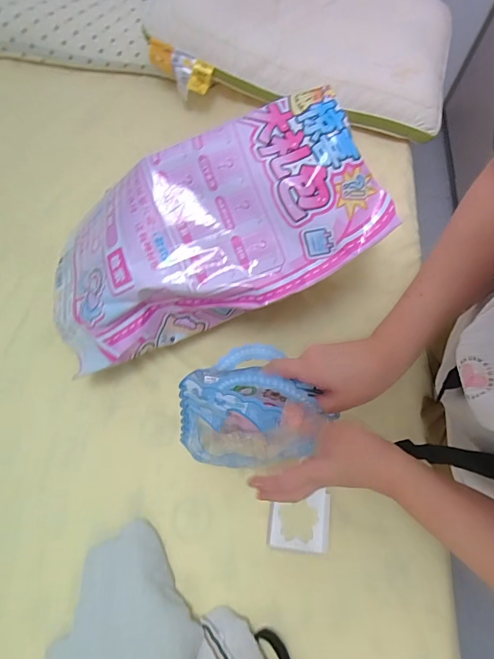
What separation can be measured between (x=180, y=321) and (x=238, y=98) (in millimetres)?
561

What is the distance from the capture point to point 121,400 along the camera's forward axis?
67.9 centimetres

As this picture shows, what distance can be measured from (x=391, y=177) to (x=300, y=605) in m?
0.772

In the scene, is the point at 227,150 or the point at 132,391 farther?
the point at 132,391

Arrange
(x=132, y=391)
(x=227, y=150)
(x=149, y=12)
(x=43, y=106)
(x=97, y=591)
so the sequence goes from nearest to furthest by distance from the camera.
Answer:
(x=227, y=150) → (x=97, y=591) → (x=132, y=391) → (x=149, y=12) → (x=43, y=106)

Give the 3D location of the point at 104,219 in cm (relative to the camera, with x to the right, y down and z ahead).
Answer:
(-20.0, -15.9, 54.9)

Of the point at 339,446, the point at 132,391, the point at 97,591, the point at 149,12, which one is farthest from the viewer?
the point at 149,12

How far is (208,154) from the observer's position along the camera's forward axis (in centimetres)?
48.2

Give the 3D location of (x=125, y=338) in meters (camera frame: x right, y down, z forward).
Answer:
(-0.175, 0.009, 0.581)

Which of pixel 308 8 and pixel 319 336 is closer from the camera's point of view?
pixel 319 336

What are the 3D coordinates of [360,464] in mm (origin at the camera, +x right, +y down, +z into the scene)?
(106, 121, 369)

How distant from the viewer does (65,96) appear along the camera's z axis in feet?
2.842

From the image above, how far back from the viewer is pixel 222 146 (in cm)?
48.0

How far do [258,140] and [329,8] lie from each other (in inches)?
24.06

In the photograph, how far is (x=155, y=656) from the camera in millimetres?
529

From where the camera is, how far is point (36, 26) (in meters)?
0.830

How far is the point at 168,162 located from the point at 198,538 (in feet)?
1.695

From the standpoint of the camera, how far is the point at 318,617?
0.568 m

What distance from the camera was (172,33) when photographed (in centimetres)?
74.5

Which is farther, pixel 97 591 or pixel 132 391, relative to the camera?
pixel 132 391

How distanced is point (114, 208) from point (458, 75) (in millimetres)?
1346

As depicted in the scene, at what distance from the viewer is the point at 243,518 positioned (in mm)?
595

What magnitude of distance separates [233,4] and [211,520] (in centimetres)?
96.6
